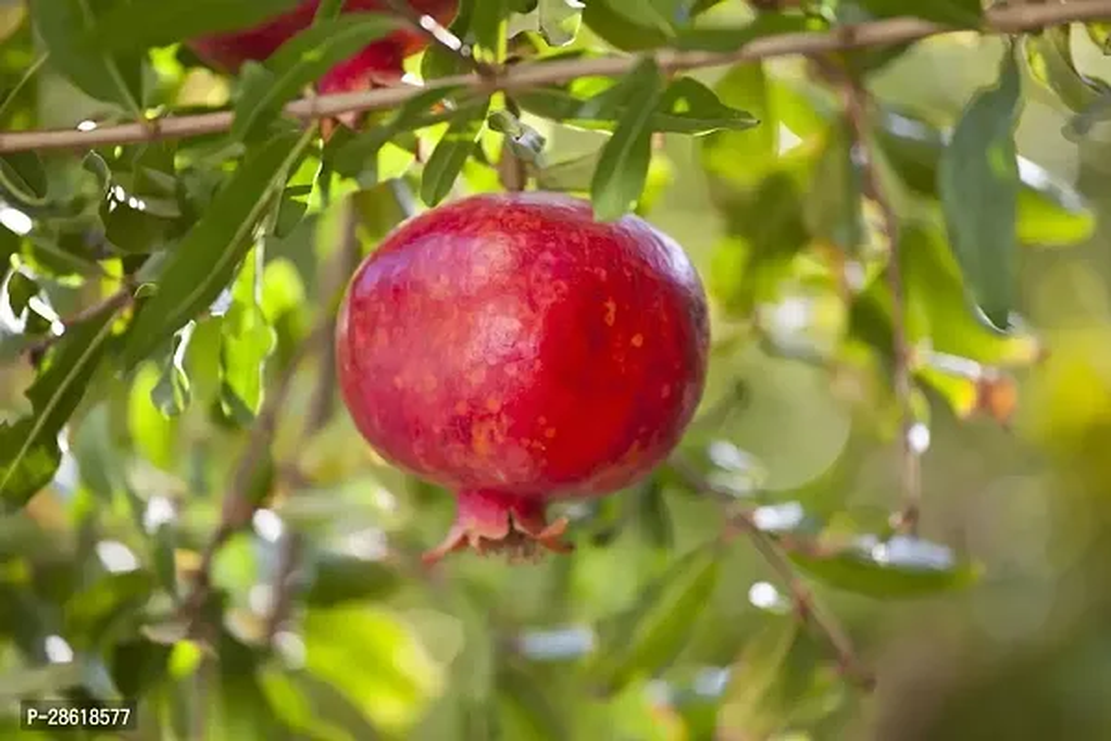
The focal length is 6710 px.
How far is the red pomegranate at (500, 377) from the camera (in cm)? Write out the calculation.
Endpoints: (336, 372), (706, 372)
Actual span ≈ 8.4 cm
Apparent span = 706 - 336 = 370 px
Distance from the camera = focal length · actual span / apparent span = 6710 · 8.4 / 370 = 152.3 cm
